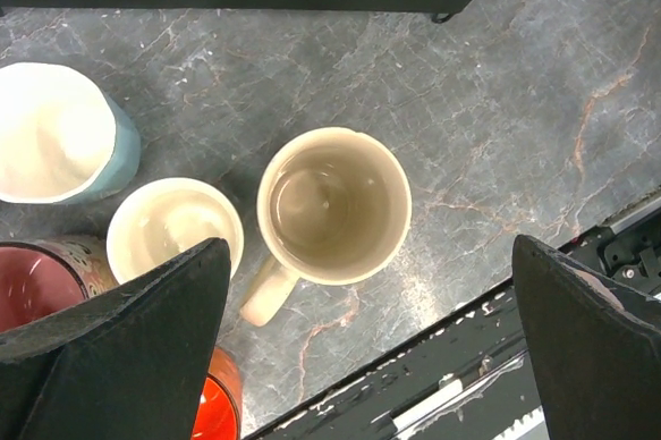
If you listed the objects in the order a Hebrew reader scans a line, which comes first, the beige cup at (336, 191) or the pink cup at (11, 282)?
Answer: The beige cup.
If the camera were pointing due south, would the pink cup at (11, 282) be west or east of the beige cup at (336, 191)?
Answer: East.
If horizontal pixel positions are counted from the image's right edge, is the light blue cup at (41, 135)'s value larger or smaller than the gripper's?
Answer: Larger.
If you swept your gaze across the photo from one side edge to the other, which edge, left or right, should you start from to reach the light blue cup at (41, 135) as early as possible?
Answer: Left.
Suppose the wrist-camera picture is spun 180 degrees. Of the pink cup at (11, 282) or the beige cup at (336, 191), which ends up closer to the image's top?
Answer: The pink cup.
